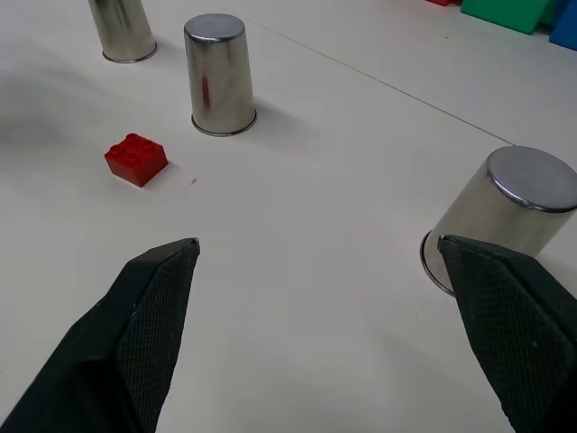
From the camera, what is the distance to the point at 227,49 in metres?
0.250

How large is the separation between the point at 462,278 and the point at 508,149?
123mm

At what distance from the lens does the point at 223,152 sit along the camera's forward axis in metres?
0.289

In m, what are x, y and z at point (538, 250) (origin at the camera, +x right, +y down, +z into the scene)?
(0.130, 0.018, 0.180)

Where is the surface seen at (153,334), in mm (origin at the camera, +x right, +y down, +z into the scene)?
(-25, 23, 69)

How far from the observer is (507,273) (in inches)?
2.88

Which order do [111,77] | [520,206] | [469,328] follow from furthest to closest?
[111,77]
[520,206]
[469,328]

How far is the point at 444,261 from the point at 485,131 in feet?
0.896

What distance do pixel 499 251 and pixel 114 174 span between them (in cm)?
25.8

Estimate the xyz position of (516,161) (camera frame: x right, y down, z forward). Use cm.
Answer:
(11.5, -2.7, 17.5)

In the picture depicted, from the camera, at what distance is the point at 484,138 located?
31.3 cm

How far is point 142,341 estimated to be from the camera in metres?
0.065

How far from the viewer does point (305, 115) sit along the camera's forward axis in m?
0.322

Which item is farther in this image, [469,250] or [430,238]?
[430,238]

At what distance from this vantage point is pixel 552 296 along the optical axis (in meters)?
0.065

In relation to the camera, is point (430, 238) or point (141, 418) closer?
point (141, 418)

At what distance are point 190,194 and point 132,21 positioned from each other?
21.5 centimetres

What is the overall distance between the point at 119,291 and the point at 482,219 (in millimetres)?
172

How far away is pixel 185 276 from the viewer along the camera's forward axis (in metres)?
0.091

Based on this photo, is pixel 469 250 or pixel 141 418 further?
pixel 469 250

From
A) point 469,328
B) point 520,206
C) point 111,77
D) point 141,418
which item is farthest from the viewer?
point 111,77

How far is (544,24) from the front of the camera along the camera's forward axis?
0.452 meters
